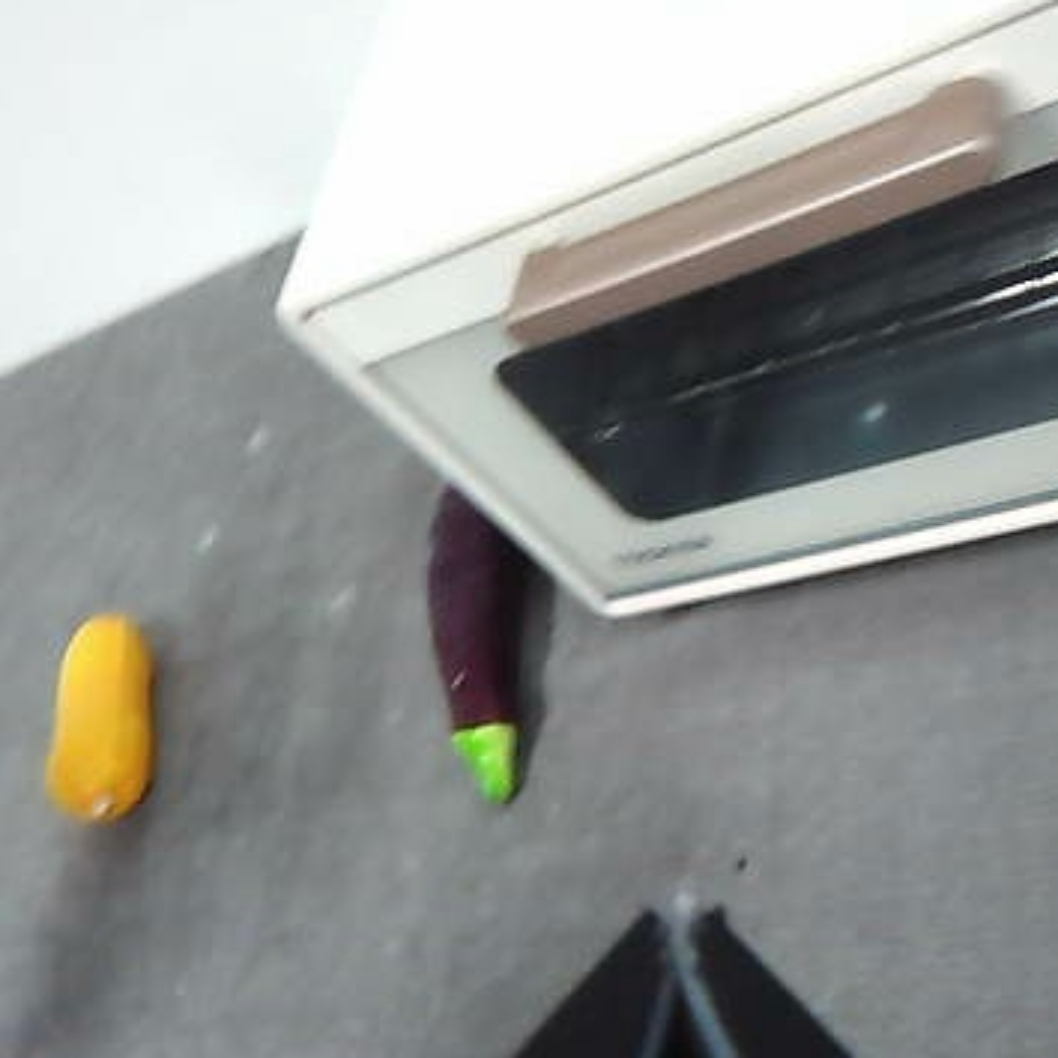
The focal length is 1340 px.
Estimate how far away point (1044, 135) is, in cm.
31.3
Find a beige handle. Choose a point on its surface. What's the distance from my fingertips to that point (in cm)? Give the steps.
Where the fingertips would meet: pixel (689, 940), depth ≈ 13.4 cm
Beige handle: pixel (922, 153), depth ≈ 29.5 cm
Forward = object depth - fingertip depth = 29.5 - 13.4 = 16.1 cm
Right of the fingertips ≈ 5.1 cm
Down from the fingertips ≈ -14.1 cm
Total distance = √(forward² + right² + down²) = √(16.1² + 5.1² + (-14.1)²) = 22.0 cm
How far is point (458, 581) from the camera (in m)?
0.551
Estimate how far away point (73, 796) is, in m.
0.622
